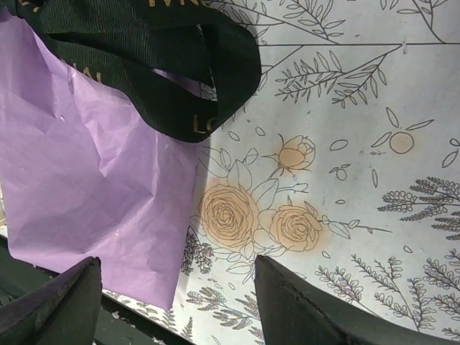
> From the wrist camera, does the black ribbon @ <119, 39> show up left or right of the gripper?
left
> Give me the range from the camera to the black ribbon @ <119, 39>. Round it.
17 centimetres
